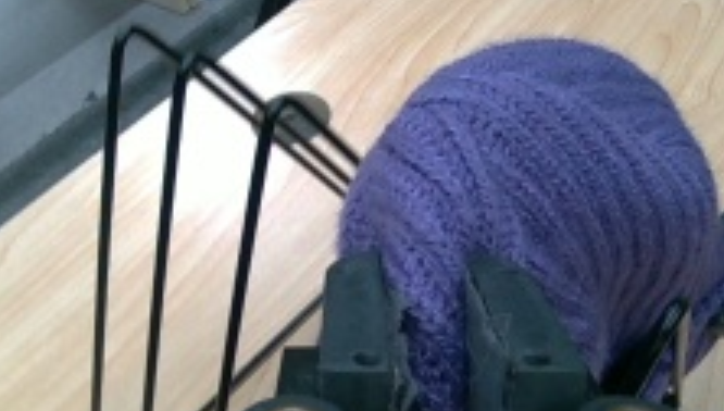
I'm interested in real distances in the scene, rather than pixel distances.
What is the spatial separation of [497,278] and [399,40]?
407 mm

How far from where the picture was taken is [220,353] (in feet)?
1.08

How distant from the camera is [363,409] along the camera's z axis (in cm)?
7.6

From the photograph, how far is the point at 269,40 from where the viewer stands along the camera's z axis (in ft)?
1.64

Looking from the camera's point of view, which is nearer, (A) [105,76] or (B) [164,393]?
(B) [164,393]

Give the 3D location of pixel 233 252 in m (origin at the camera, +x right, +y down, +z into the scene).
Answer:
(-0.068, 0.026, 0.371)

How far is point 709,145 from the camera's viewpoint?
395 mm

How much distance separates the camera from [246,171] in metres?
0.41

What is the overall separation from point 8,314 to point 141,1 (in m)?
1.45

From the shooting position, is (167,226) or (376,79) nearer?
(167,226)

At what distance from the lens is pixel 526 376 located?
0.247ft

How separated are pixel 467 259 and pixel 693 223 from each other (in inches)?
2.68

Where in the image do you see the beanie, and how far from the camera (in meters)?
[539, 174], 0.121 meters

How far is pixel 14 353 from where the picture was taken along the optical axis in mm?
338

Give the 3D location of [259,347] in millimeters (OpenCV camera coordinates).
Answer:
(-49, 67, 329)

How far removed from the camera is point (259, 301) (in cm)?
34.8

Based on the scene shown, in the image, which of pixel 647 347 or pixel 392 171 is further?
pixel 647 347

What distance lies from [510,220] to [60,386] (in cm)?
27.9
